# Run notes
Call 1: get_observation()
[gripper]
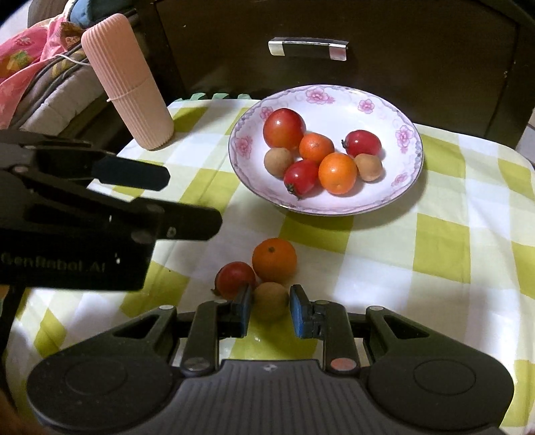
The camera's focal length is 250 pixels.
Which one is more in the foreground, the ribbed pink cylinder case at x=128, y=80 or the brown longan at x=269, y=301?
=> It looks like the brown longan is nearer.
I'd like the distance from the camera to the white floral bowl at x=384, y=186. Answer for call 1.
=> Roughly 0.199 meters from the viewpoint.
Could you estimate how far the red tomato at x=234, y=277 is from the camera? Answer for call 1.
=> The camera is 0.173 meters from the red tomato at x=234, y=277.
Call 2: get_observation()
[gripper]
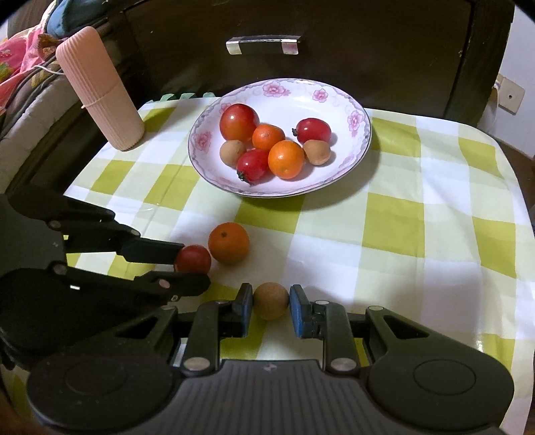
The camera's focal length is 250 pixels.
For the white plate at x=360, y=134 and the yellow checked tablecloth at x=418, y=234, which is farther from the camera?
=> Looks like the white plate.
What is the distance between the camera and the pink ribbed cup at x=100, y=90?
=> It's about 0.213 meters away.
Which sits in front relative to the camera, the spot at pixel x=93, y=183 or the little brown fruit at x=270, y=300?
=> The little brown fruit at x=270, y=300 is closer.
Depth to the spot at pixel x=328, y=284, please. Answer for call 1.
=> The depth is 0.182 meters.
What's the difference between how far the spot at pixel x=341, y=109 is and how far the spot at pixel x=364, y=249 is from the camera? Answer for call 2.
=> That's about 0.055 meters.
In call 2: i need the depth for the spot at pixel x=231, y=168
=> I'd estimate 0.242 meters.
